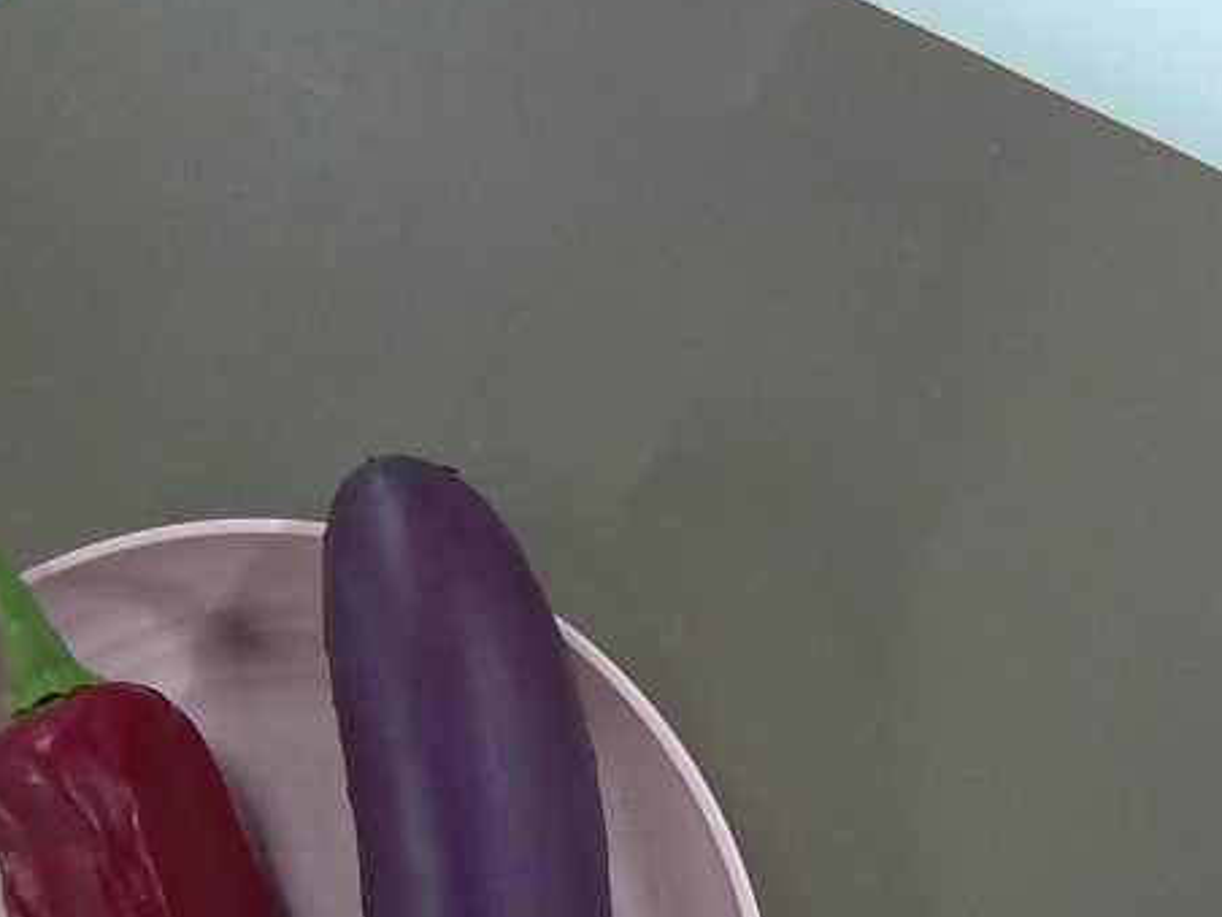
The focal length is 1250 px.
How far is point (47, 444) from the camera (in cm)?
27.4
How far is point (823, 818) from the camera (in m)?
0.256
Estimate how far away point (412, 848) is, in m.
0.195
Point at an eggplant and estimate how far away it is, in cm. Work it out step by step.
Pixel: (458, 707)
Edge pixels: (360, 867), (605, 853)
Span in the image = √((605 − 360)² + (867 − 853)²) = 245 px
Real span ≈ 3.9 cm
Depth = focal length × real span ÷ span in the image = 1250 × 3.9 ÷ 245 = 19.9 cm
